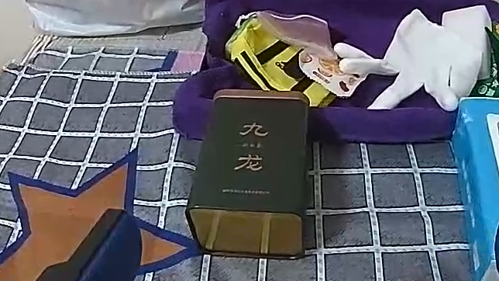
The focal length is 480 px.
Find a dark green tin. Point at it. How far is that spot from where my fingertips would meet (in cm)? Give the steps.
Where the fingertips would meet: pixel (317, 209), depth ≈ 13.1 cm
Dark green tin: pixel (249, 175), depth ≈ 31.9 cm
Forward = object depth − fingertip depth = 31.9 − 13.1 = 18.8 cm
Right of the fingertips ≈ -4.6 cm
Down from the fingertips ≈ 2.7 cm
Distance = √(forward² + right² + down²) = √(18.8² + (-4.6)² + 2.7²) = 19.5 cm
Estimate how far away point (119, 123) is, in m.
0.43
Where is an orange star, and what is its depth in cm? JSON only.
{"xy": [71, 230], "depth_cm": 33.7}
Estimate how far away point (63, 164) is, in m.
0.39
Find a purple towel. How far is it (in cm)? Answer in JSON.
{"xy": [223, 3], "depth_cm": 53.6}
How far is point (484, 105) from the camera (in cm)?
38.5
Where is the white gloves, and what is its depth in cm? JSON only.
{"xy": [435, 59], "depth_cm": 46.3}
